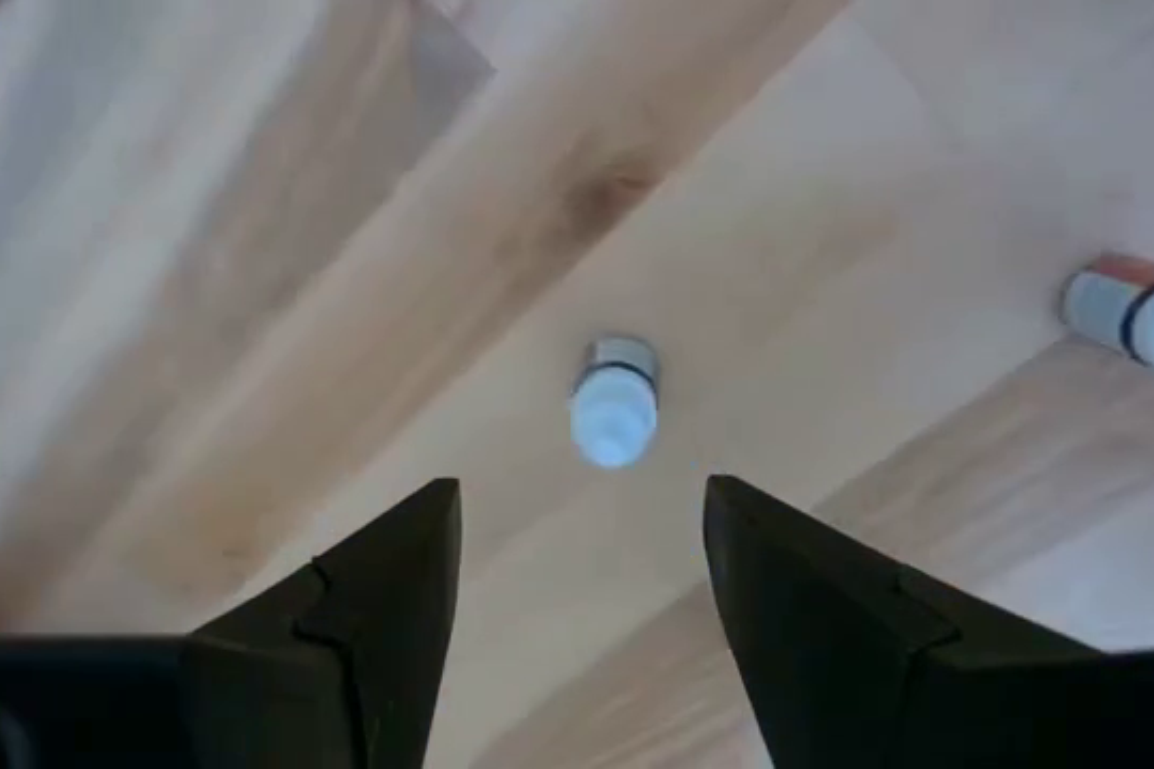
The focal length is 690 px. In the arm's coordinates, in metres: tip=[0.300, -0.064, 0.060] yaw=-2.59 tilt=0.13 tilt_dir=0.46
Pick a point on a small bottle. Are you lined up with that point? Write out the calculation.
Small bottle: at (1133, 297)
Where the gripper would land: (596, 432)
Offset right in the picture ≈ 0.105 m
Offset up in the picture ≈ 0.027 m
Picture right, in the arm's axes = (cos(yaw), sin(yaw)) = (cos(-2.59), sin(-2.59)) = (-0.852, -0.524)
Picture up, in the arm's axes = (-sin(yaw), cos(yaw)) = (0.524, -0.852)
Move = offset right * picture right + offset up * picture up = 0.105 * (-0.852, -0.524) + 0.027 * (0.524, -0.852) = (-0.075, -0.078) m
Target = tip + move = (0.300, -0.064) + (-0.075, -0.078) = (0.225, -0.142) m
Length of the move = sqrt((-0.075)^2 + (-0.078)^2) = 0.108 m
Lined up (within 0.02 m)? 0.108 >= 0.02, so no
